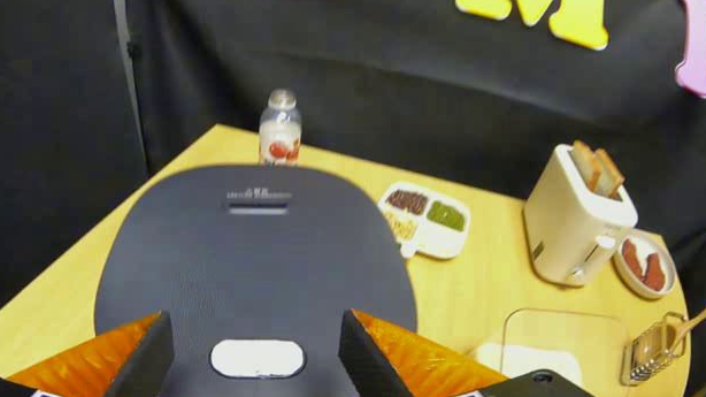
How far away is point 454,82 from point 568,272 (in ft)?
1.470

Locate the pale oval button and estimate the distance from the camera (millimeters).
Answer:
(256,357), 166 millimeters

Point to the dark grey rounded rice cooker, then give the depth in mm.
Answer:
(256, 270), 216 mm

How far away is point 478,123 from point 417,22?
0.260 meters

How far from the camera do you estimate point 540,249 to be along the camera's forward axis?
51.2 cm

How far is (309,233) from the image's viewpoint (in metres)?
0.254

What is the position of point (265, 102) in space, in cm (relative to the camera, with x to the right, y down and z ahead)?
(-18.5, -23.3, 74.6)

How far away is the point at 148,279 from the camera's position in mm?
192

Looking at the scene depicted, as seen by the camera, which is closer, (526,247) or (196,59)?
(526,247)

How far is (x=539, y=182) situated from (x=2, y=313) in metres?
0.837

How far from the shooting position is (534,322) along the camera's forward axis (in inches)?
13.26

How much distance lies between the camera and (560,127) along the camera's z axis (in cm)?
69.6

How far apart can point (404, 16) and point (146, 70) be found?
2.035 feet

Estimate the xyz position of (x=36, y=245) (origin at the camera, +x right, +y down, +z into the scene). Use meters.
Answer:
(-0.753, 0.159, 0.642)

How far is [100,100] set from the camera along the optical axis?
2.245ft

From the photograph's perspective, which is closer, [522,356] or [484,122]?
[522,356]

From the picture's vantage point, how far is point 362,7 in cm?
61.8

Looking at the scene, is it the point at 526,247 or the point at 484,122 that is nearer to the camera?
the point at 526,247

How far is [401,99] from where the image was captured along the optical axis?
713mm
